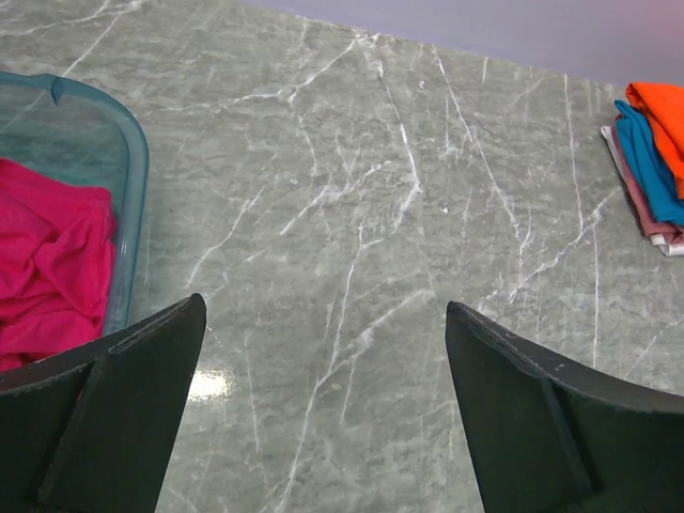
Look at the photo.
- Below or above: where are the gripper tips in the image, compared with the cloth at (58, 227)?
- Below.
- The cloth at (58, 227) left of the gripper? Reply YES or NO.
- YES
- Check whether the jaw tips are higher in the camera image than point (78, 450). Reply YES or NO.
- YES.
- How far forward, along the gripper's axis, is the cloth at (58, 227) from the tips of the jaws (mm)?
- 146 millimetres forward.
